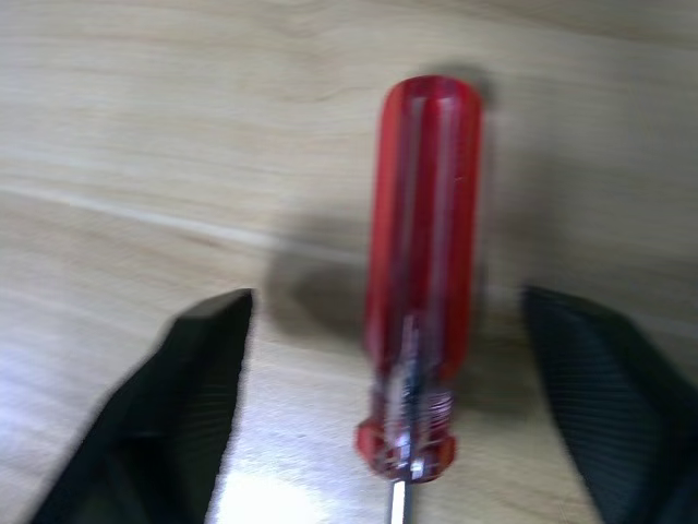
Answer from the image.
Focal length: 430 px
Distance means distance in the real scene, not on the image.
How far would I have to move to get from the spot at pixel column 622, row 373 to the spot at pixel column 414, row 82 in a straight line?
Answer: Approx. 7.0 centimeters
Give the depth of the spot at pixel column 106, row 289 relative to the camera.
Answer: Approx. 12.4 centimeters
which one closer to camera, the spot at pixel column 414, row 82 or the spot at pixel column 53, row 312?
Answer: The spot at pixel column 414, row 82
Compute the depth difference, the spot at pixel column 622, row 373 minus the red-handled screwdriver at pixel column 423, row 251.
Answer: Approx. -2.6 centimeters
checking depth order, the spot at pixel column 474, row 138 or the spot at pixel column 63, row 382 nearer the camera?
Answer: The spot at pixel column 474, row 138
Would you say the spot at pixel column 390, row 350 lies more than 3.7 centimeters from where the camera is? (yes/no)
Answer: Yes
